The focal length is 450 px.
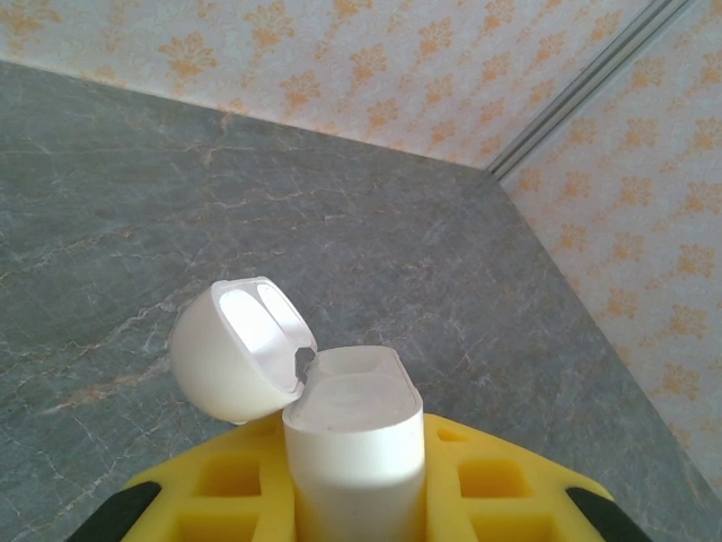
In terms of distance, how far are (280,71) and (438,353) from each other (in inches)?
14.68

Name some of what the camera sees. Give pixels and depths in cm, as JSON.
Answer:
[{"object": "white charging case", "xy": [352, 424], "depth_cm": 6.0}]

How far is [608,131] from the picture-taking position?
75.3 cm

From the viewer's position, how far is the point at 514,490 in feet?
0.220

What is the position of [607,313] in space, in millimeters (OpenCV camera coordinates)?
(434, 71, 759)

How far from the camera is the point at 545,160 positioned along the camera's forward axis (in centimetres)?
83.8

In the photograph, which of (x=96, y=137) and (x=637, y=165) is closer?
(x=96, y=137)

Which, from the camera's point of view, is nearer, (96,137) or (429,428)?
(429,428)

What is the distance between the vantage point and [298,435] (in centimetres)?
6.0

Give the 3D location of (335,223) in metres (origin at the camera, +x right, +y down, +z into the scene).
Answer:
(-0.022, -0.055, 0.497)

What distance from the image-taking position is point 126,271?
0.326 meters

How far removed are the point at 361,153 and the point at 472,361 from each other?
1.059 ft

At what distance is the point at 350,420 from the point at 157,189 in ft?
1.248

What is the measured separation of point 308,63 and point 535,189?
0.525 meters

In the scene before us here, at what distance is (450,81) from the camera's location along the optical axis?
25.80 inches

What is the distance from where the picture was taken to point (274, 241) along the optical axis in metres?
0.428

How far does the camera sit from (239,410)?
67 millimetres
